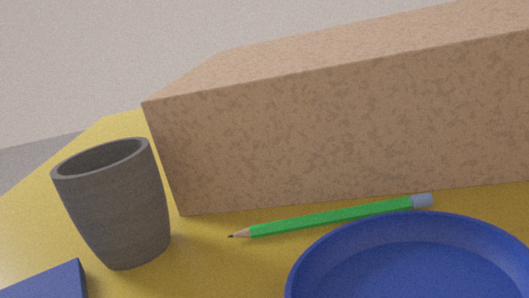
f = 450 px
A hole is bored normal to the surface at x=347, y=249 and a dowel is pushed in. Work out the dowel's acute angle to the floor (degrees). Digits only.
30
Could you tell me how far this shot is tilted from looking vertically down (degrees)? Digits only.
70
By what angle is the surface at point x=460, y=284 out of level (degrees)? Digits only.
0
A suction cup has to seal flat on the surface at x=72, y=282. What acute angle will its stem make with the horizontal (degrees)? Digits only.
90
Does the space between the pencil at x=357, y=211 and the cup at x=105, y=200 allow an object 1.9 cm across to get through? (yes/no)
Yes.
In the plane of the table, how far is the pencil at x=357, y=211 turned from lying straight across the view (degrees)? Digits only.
3
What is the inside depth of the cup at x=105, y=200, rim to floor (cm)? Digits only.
6.2
